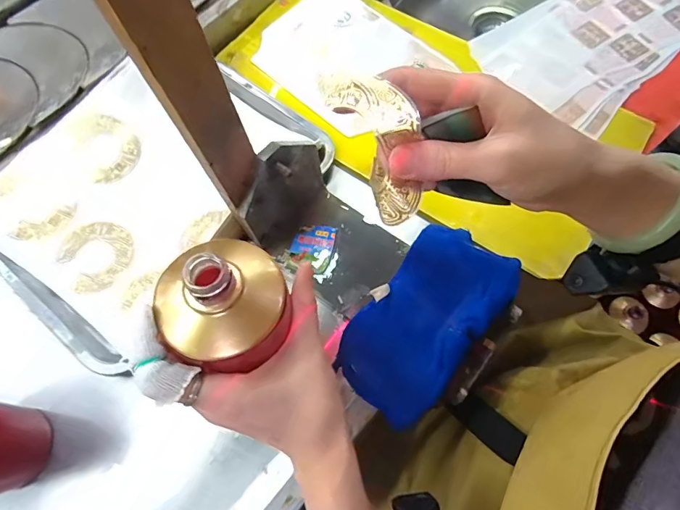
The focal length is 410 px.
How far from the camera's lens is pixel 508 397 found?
0.41 metres

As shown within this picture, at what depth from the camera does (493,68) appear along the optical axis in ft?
1.65

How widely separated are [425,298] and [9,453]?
38.2 cm

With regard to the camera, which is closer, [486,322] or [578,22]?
[486,322]

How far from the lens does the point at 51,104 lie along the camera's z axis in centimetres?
50.6

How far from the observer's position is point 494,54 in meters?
0.51

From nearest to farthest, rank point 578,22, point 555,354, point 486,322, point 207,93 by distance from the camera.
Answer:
point 207,93
point 486,322
point 555,354
point 578,22

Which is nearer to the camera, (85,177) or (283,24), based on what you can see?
(85,177)

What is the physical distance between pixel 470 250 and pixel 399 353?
0.12 m

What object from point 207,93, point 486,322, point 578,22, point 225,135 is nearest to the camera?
point 207,93

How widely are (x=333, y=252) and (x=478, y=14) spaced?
1.804ft

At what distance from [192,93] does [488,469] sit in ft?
1.28

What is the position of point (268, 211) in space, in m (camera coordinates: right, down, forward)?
(-0.067, -0.041, 0.384)

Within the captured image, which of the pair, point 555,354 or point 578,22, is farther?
point 578,22

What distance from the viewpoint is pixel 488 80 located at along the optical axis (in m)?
0.23

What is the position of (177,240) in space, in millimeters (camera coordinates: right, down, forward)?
(-179, -16, 452)

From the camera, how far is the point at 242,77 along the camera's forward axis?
51.1 cm

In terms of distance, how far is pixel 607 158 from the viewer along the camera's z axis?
23.7cm

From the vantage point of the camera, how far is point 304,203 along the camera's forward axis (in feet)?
1.43

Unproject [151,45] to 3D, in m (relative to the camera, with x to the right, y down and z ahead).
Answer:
(-0.097, -0.108, 0.211)

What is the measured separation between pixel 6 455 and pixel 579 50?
29.18 inches

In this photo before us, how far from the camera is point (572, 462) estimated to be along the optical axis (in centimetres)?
20.2

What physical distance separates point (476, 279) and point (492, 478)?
17.8cm
